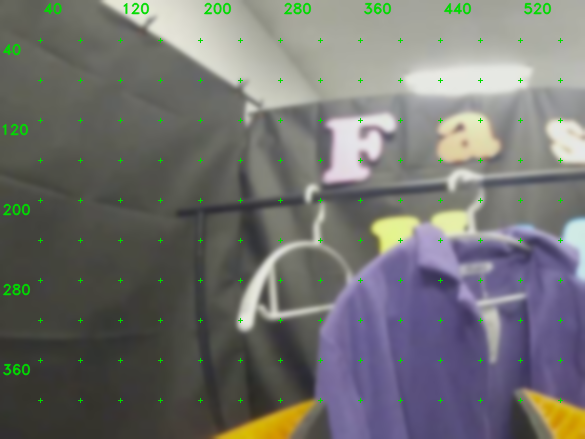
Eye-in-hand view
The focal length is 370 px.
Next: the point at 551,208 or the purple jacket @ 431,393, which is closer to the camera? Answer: The purple jacket @ 431,393, I think.
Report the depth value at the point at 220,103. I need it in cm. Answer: The depth is 151 cm.
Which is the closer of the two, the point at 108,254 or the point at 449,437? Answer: That's the point at 449,437.
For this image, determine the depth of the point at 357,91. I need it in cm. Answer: Depth: 339 cm.
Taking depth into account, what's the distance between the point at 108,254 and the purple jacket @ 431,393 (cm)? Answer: About 92 cm.
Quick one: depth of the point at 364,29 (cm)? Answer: The camera is 249 cm from the point at 364,29.
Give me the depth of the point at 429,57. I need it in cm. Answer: Around 269 cm.
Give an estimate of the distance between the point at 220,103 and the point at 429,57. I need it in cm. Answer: About 215 cm.
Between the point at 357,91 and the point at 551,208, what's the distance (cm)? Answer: 281 cm
